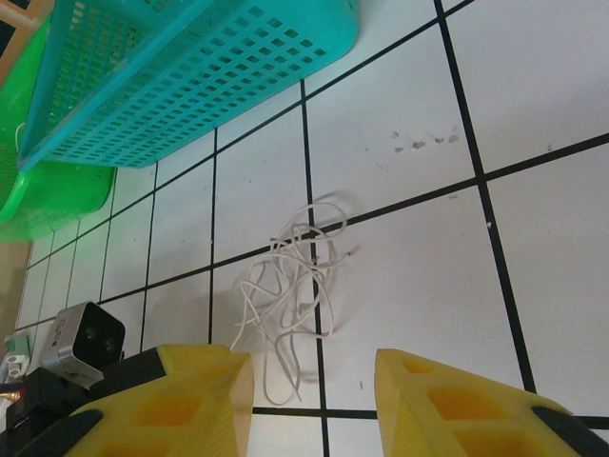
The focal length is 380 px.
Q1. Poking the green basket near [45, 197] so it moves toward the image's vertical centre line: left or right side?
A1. left

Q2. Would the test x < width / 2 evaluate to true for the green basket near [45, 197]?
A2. yes

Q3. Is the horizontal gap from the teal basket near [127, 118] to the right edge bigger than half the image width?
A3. yes

